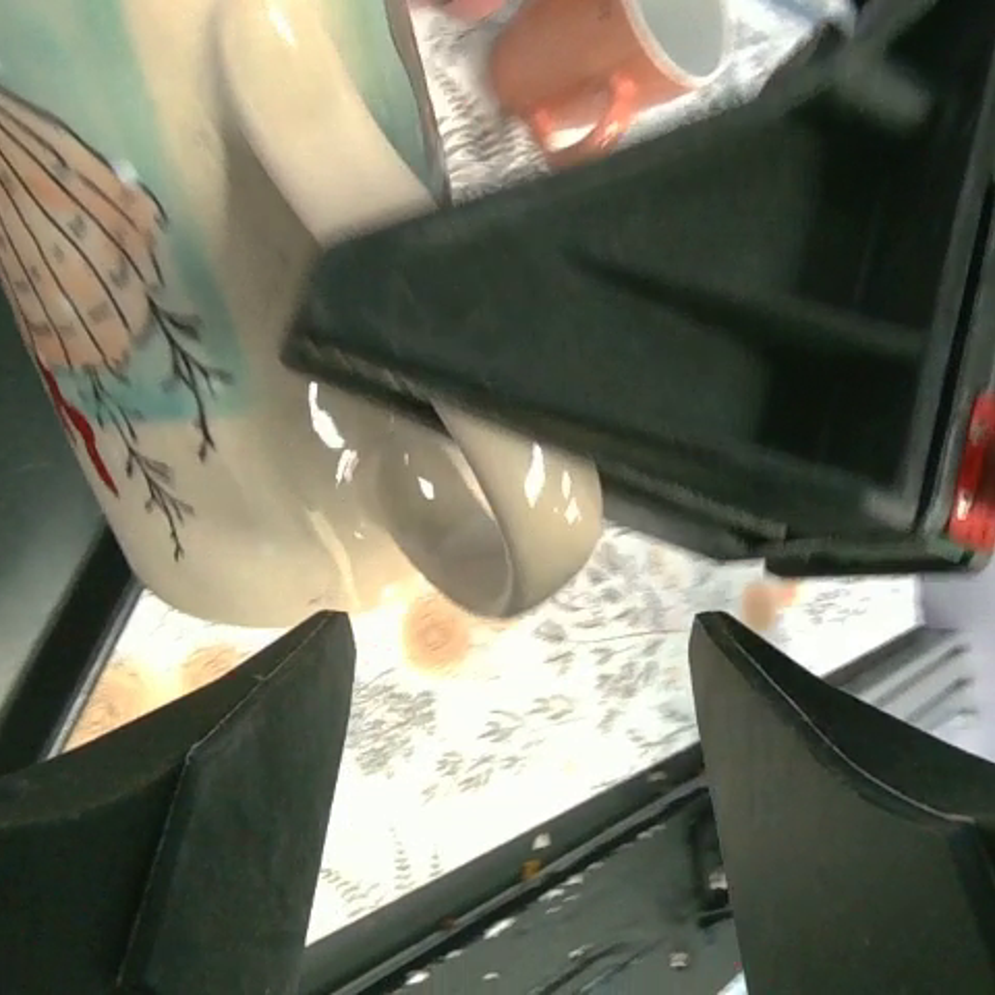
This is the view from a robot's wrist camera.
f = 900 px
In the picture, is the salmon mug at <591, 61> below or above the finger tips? above
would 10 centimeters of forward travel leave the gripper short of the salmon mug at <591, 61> yes
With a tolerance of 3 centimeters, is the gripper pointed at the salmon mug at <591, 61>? no
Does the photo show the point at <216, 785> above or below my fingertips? below
